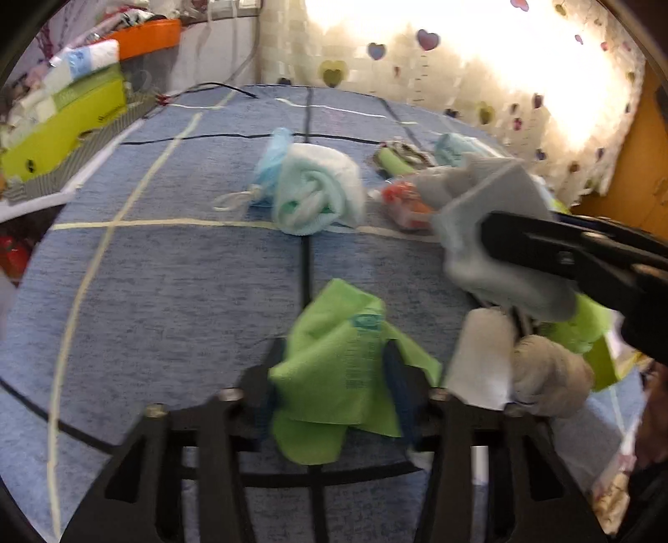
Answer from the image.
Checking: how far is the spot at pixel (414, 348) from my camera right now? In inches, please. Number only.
4.8
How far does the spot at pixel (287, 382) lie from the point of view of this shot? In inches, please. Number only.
3.5
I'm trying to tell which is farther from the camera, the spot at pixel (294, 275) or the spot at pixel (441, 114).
spot at pixel (441, 114)
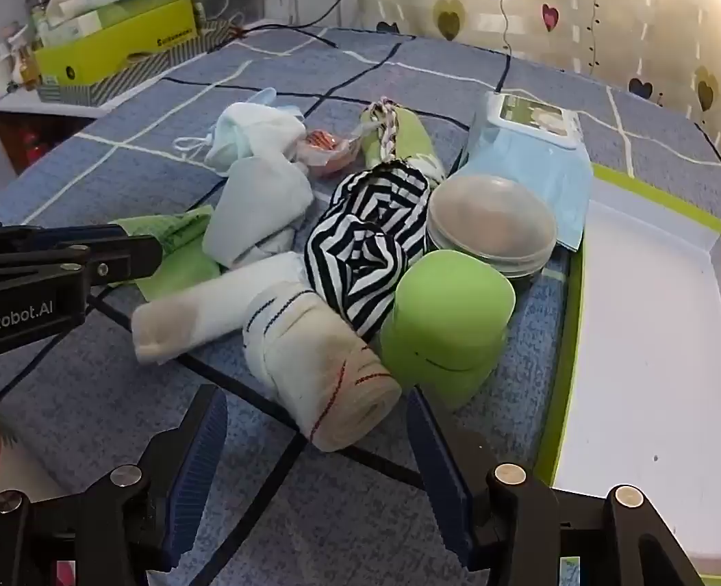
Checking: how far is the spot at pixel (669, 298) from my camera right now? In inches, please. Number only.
9.6
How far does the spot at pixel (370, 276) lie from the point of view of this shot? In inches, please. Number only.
8.3
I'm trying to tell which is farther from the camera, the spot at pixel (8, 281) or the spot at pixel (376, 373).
spot at pixel (376, 373)
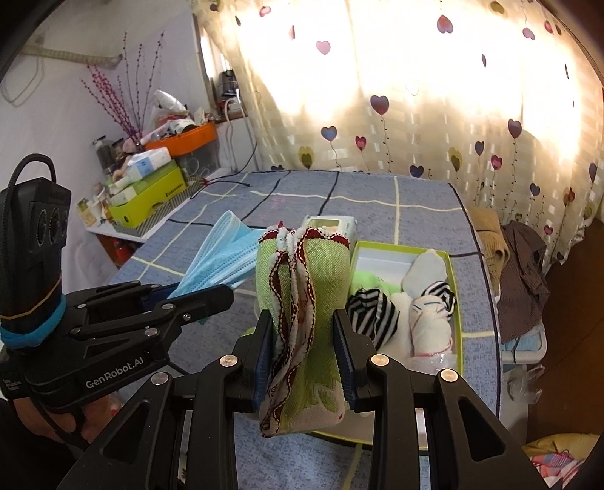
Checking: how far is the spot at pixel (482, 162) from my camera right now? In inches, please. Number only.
19.7
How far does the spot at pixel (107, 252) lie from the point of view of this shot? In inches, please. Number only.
37.3
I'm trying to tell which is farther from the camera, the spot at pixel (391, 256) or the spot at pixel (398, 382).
spot at pixel (391, 256)
